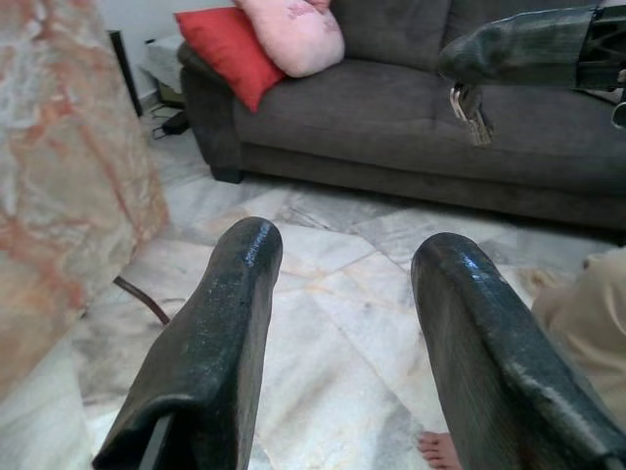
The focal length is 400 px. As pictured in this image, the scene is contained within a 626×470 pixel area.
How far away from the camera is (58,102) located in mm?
718

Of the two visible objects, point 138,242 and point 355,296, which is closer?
point 138,242

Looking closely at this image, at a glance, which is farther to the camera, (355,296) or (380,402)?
(355,296)

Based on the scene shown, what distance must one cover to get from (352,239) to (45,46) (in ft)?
3.040

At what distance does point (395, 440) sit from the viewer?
0.835m

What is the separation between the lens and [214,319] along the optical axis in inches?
2.41

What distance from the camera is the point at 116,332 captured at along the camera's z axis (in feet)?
3.416

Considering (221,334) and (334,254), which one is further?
(334,254)

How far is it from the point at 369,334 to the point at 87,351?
0.715 m

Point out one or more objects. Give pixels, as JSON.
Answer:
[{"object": "dark sofa", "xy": [411, 109]}, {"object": "keys", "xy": [470, 107]}]

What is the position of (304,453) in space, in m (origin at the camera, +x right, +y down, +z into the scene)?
(-0.019, 0.450, 0.815)

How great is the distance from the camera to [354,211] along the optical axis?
1423mm

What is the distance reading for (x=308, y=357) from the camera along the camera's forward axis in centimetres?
98.4

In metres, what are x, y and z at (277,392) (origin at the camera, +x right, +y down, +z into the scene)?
(-0.085, 0.362, 0.918)

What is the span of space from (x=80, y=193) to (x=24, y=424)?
20.67 inches

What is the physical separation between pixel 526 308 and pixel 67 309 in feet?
2.928

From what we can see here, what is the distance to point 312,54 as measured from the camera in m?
1.270

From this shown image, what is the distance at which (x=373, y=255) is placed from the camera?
4.114 feet
